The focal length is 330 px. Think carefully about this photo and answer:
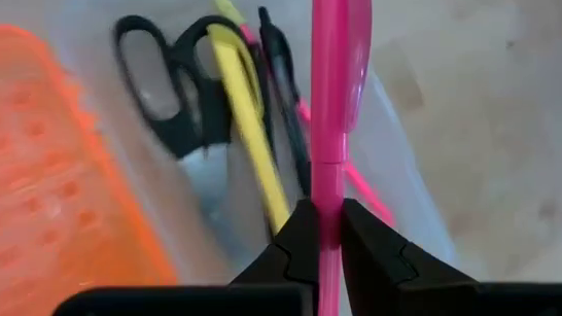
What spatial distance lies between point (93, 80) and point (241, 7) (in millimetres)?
79

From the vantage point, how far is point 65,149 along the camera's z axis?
0.528ft

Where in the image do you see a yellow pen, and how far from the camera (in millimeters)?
(250, 118), 161 millimeters

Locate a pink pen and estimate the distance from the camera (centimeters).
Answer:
(338, 47), 8.4 centimeters

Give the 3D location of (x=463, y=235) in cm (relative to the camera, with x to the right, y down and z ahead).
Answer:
(11.5, 4.8, 20.4)

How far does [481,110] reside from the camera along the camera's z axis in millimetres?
212

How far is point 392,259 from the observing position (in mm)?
65

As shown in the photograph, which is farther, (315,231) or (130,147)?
(130,147)

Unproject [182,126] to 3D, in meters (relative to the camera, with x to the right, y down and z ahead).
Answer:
(-0.046, -0.015, 0.160)

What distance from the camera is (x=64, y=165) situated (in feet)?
0.528

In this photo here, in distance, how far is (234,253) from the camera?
0.562ft

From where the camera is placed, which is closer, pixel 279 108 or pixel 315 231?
pixel 315 231

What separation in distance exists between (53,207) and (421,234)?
0.627 feet

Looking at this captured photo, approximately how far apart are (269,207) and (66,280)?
0.100m

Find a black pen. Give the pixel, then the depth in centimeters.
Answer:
[282,86], 16.7 centimeters

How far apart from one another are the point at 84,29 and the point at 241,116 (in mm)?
81

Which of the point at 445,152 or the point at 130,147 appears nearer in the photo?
the point at 130,147

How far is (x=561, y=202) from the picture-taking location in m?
0.221

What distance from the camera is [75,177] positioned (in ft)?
0.530

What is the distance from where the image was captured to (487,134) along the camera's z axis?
212mm
